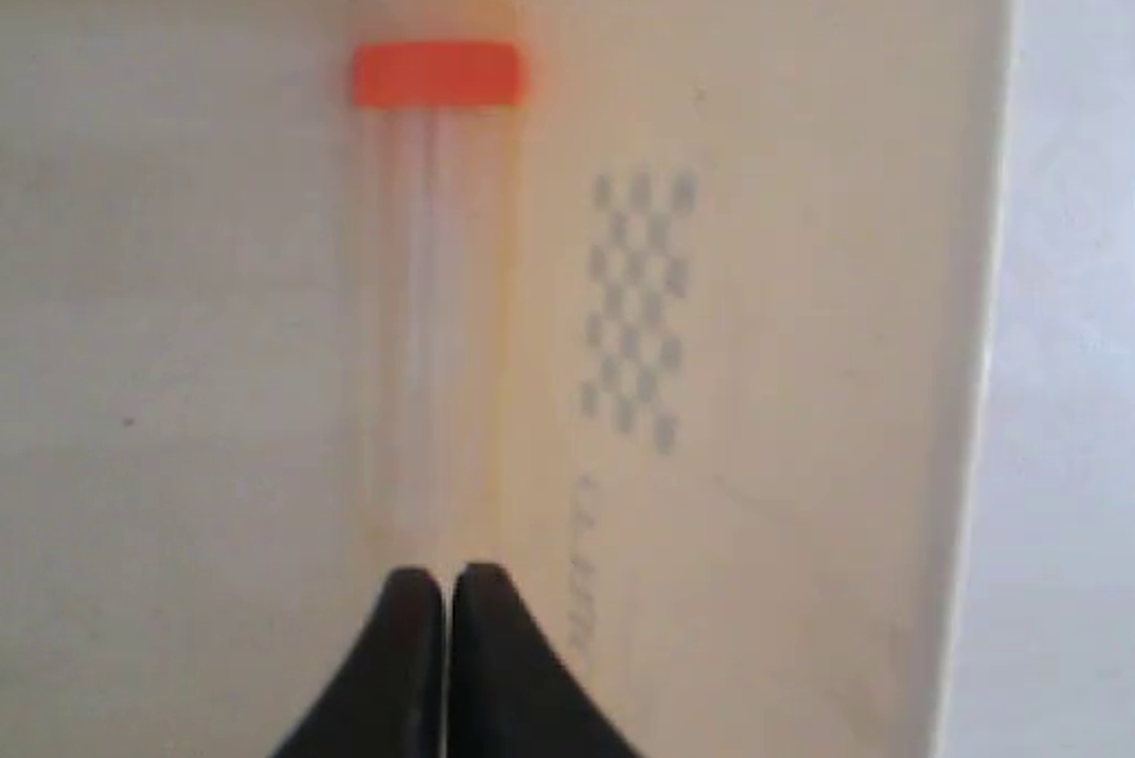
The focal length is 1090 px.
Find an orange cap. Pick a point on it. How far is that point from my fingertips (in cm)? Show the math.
Where the fingertips would meet: at (451, 646), depth ≈ 12.0 cm
Orange cap: at (455, 74), depth ≈ 22.9 cm
Forward = object depth - fingertip depth = 22.9 - 12.0 = 10.9 cm
Right of the fingertips ≈ 0.0 cm
Down from the fingertips ≈ -9.1 cm
Distance = √(forward² + right² + down²) = √(10.9² + 0.0² + (-9.1)²) = 14.2 cm
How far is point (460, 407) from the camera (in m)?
0.257
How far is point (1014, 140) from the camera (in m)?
0.296
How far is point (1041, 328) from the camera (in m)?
0.307
